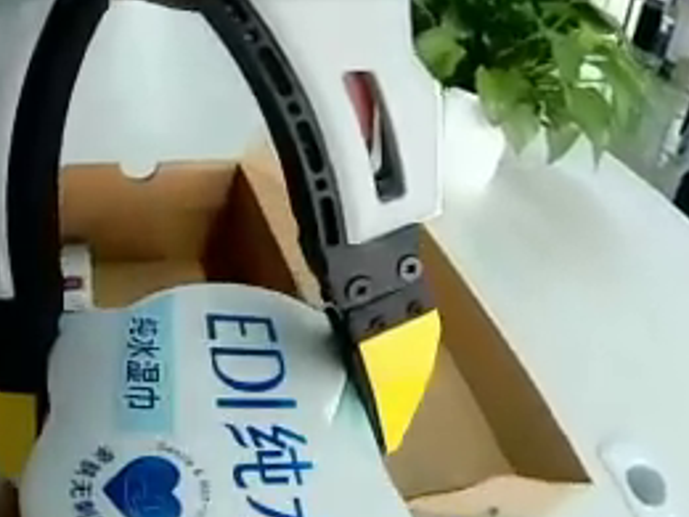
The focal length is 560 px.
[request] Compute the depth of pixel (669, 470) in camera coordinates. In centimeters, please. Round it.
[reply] 38 cm
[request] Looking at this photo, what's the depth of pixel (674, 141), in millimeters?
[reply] 4173 mm
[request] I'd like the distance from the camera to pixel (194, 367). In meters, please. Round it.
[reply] 0.11 m
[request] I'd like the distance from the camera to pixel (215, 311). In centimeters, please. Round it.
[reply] 13 cm
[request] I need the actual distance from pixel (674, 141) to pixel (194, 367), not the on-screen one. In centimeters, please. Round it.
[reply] 511 cm
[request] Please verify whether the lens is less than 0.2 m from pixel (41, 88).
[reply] yes
